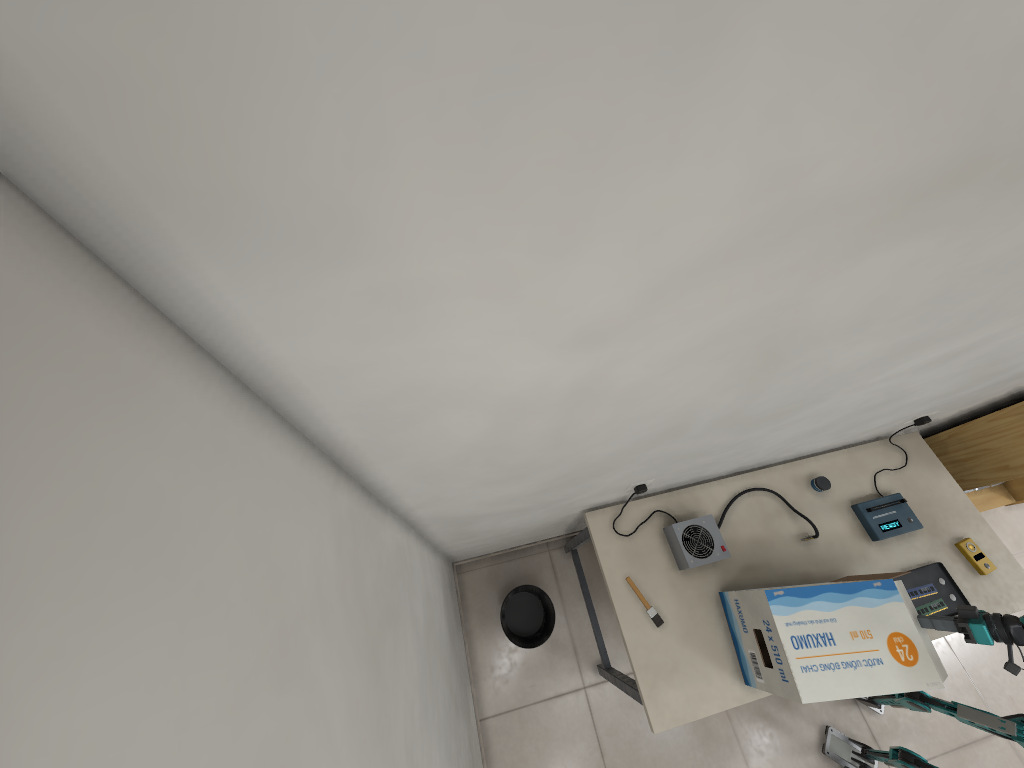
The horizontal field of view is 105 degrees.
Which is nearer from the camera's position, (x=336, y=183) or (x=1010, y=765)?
(x=336, y=183)

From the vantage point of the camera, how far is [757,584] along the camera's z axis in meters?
1.341

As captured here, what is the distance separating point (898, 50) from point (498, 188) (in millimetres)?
240

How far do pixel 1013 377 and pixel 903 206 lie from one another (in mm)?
1432

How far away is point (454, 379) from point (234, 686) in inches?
11.45

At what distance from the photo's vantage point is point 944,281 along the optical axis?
50.3 cm

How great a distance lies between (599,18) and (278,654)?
0.470 meters

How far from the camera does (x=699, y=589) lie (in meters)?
1.328

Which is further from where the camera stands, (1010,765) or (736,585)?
(1010,765)

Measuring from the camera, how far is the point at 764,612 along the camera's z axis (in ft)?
3.614

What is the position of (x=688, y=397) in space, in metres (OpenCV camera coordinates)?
(0.293, 0.022, 0.658)

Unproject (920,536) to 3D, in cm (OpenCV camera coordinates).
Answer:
(147.7, 55.1, 143.5)

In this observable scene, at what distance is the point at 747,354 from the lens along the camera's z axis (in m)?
0.559

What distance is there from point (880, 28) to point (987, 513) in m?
3.383

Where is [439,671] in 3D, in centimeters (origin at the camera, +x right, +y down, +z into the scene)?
(-19.0, 75.4, 104.1)

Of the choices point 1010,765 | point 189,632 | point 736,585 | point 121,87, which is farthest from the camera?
point 1010,765

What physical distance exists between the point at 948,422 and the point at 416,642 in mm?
2359

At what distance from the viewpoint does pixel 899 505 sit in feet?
4.762

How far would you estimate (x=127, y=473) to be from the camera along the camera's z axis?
0.700 feet

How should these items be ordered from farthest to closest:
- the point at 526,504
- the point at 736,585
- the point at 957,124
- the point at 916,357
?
the point at 736,585 > the point at 526,504 > the point at 916,357 > the point at 957,124

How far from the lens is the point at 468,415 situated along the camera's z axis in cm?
51.7

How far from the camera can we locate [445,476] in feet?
2.367

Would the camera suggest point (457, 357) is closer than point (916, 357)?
Yes
